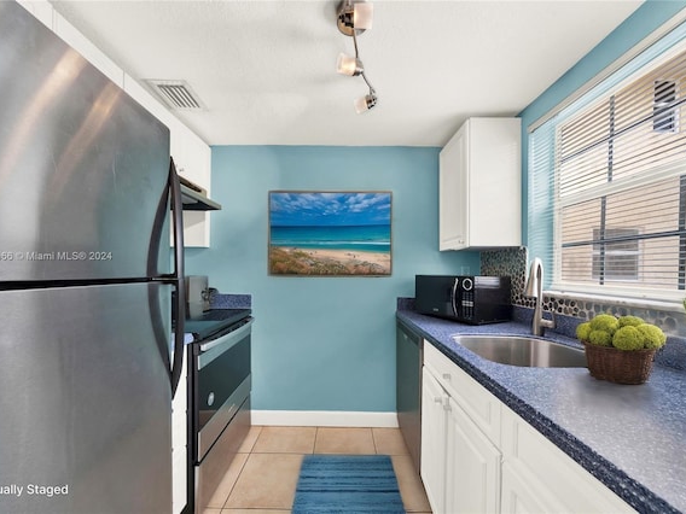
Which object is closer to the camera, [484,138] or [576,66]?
[576,66]

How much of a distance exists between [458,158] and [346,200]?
35.6 inches

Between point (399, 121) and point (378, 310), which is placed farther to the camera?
point (378, 310)

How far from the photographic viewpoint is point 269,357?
260 centimetres

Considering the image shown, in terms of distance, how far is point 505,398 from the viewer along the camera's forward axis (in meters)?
0.90

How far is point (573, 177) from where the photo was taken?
169 centimetres

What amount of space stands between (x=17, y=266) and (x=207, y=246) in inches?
83.3

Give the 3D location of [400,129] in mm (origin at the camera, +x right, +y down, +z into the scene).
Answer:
(422, -939, 2313)

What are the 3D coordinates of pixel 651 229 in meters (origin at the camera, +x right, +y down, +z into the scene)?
(1.25, -0.11, 1.26)

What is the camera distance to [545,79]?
1.70 metres

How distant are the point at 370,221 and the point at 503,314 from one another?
119cm

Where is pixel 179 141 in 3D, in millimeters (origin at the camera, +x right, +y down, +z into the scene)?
(-1090, -769, 2098)

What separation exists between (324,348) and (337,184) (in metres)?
1.37

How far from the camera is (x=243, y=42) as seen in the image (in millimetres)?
1438

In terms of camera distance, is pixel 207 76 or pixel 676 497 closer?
pixel 676 497

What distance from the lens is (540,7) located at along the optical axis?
4.06 feet

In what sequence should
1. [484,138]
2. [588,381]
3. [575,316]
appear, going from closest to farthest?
[588,381]
[575,316]
[484,138]

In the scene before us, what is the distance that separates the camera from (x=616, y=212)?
1452mm

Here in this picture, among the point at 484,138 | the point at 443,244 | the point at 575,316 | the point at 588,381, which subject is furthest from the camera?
the point at 443,244

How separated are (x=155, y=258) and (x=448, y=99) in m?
1.82

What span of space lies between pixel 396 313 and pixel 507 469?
1.66 meters

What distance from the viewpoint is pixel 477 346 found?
170 centimetres

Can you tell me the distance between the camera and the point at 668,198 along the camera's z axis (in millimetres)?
1202
